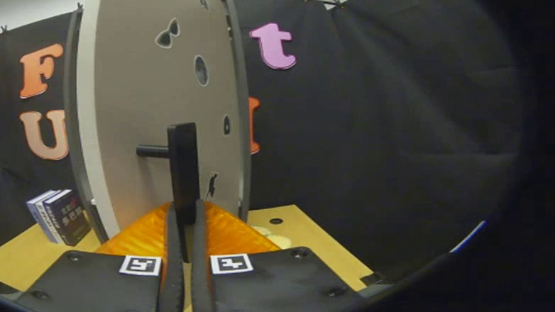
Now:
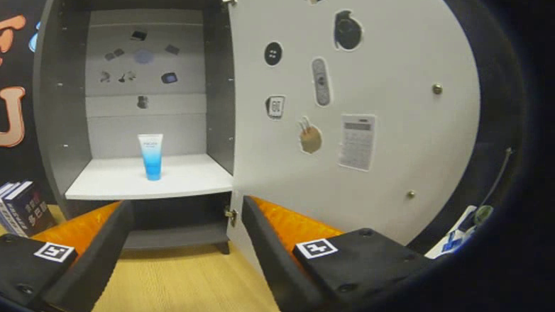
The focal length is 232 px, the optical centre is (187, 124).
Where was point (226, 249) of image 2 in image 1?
hidden
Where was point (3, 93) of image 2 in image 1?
[49, 114]
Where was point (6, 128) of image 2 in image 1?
[52, 144]
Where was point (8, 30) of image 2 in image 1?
[49, 58]
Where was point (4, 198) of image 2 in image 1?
[44, 201]
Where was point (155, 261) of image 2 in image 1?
hidden
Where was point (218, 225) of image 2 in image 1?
hidden
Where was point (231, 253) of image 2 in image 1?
hidden
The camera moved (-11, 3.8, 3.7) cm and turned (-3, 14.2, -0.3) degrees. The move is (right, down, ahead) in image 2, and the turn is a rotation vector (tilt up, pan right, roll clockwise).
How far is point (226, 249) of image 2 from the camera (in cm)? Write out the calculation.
In image 1: hidden, so can't triangulate
Depth by eye ≈ 55.5 cm
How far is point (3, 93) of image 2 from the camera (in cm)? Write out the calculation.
In image 1: (49, 114)
Lens distortion: too large to triangulate
Depth by eye ≈ 70.5 cm
